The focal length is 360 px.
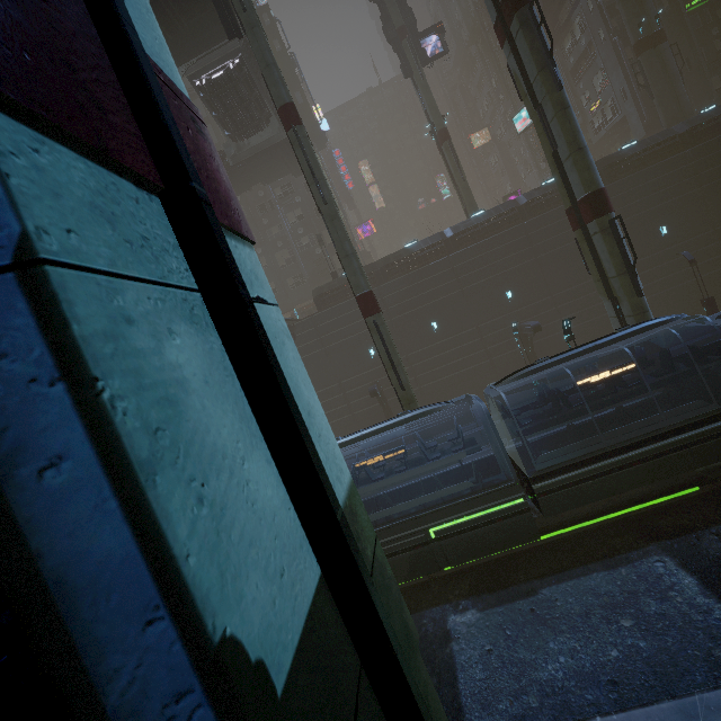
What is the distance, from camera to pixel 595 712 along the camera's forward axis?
25.3ft

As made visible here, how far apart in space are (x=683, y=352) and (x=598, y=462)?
5887 millimetres

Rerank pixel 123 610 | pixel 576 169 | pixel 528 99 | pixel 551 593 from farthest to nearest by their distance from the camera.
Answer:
pixel 528 99
pixel 576 169
pixel 551 593
pixel 123 610

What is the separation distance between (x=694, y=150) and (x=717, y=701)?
110 ft

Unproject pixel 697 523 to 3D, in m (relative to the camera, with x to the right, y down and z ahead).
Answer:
(10.51, 5.07, 11.23)

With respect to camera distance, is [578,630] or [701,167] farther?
[701,167]

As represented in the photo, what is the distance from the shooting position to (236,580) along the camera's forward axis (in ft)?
3.92

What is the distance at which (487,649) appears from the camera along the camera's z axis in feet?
33.0

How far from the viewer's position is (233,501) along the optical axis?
1.35 m

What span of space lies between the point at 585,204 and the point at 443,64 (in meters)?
79.0

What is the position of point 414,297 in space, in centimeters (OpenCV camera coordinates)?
(428, -500, 2883)

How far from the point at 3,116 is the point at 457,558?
14145 millimetres

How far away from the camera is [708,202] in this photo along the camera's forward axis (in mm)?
26125

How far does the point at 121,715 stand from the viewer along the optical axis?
0.91 meters

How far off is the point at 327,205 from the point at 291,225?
25.1 m

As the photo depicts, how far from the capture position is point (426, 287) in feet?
94.0

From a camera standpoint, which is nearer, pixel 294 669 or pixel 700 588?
pixel 294 669

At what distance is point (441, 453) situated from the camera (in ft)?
44.6

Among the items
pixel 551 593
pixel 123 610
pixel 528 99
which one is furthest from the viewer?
pixel 528 99

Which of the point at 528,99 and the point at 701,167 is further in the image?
the point at 701,167

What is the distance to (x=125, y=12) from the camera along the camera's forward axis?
186 cm

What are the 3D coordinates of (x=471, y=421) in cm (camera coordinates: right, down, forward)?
(793, 439, 2577)

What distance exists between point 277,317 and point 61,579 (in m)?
2.02
